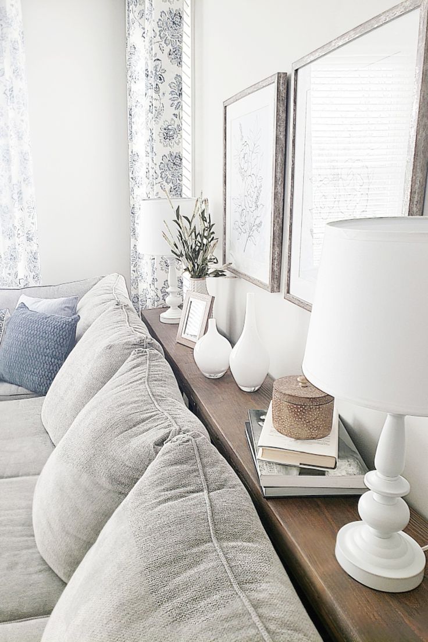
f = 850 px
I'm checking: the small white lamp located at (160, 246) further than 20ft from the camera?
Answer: No
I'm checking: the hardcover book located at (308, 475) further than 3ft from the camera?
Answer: Yes
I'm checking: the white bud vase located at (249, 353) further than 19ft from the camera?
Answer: No
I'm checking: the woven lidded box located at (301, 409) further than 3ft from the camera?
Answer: Yes
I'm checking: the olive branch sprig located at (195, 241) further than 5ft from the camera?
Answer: Yes
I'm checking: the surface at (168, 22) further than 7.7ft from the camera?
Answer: Yes
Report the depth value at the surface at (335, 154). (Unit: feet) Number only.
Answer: 6.8
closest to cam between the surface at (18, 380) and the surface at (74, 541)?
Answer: surface at (74, 541)
